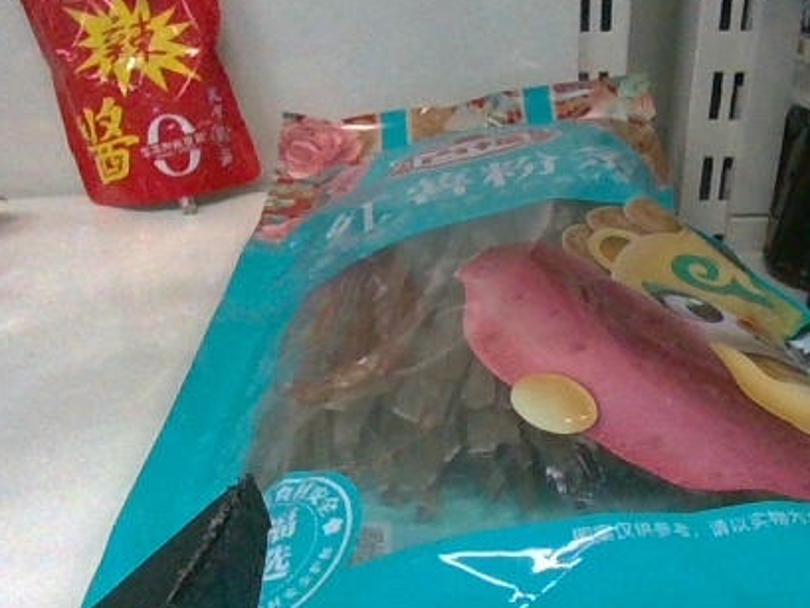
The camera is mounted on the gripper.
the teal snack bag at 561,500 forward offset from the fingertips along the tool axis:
4.6cm
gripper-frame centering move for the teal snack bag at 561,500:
right 0.1cm; down 3.7cm
